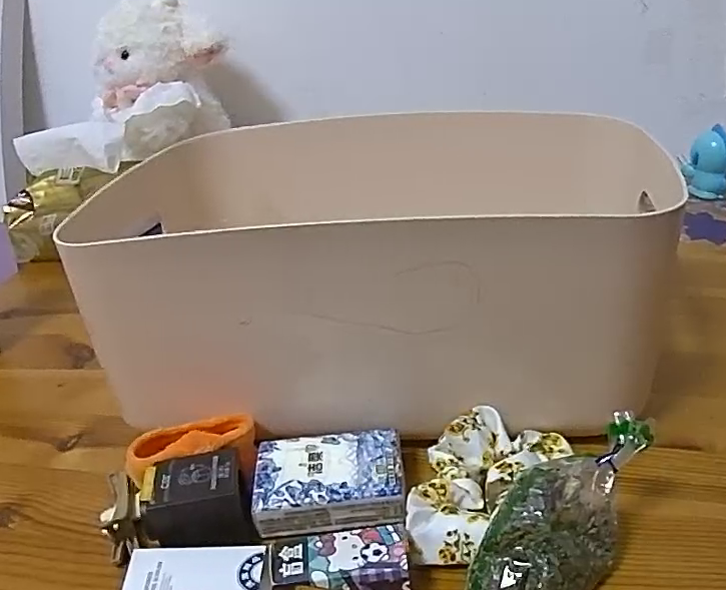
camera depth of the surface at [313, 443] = 33 cm.
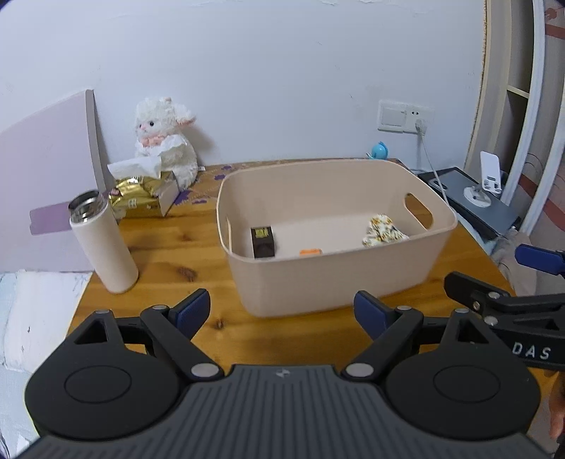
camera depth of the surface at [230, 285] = 36 cm.
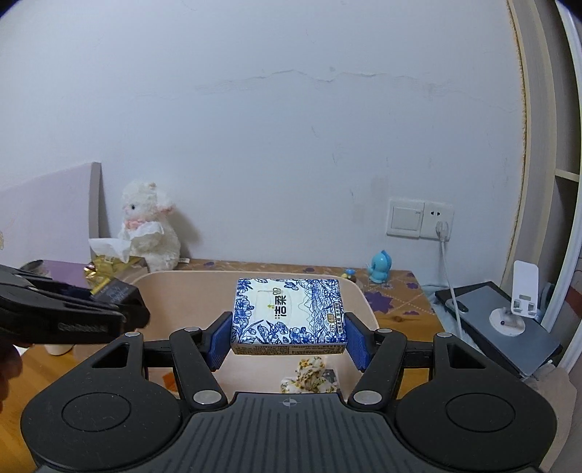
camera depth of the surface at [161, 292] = 35 cm.
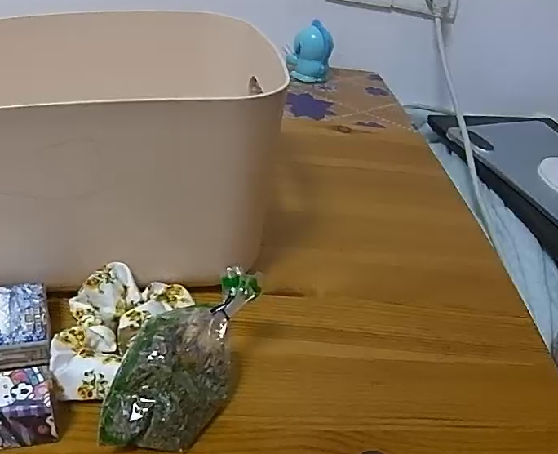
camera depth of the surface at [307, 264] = 37 cm.
